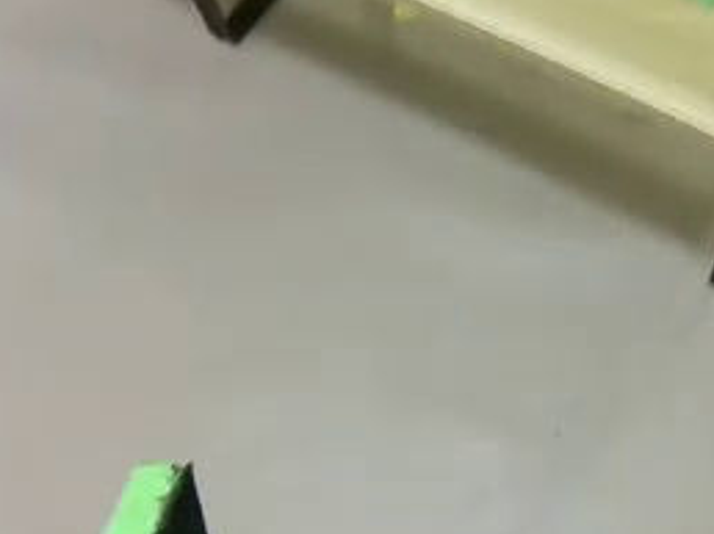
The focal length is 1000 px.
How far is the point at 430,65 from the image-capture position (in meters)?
0.705

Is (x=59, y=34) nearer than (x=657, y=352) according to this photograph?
No

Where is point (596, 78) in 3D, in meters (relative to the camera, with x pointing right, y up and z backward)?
(0.122, 0.096, -0.495)

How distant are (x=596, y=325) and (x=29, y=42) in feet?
1.669

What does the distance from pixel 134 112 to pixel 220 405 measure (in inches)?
9.54

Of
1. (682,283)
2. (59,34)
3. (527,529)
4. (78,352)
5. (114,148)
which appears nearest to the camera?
(527,529)

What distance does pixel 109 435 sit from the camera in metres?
0.638

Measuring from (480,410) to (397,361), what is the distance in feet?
0.202

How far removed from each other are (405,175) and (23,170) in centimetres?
29.5

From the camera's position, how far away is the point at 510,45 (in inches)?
20.48

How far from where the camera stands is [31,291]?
2.270ft

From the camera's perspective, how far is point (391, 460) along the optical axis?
59.8 cm

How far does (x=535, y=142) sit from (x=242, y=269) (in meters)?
0.215

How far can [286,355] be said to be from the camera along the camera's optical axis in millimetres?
637

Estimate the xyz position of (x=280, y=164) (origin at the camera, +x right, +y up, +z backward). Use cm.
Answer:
(-5.4, 7.1, -69.5)

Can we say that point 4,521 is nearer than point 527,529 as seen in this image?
No

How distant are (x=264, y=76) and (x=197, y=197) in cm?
10.6

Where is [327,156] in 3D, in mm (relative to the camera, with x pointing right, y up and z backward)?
(-21, 76, -690)

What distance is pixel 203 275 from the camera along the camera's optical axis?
0.671 m

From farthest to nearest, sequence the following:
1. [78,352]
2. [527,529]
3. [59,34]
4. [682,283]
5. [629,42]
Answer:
[59,34], [78,352], [682,283], [527,529], [629,42]

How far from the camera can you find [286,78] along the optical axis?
723 millimetres

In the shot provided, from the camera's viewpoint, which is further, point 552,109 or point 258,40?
point 258,40

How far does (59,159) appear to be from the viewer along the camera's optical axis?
73.3 centimetres
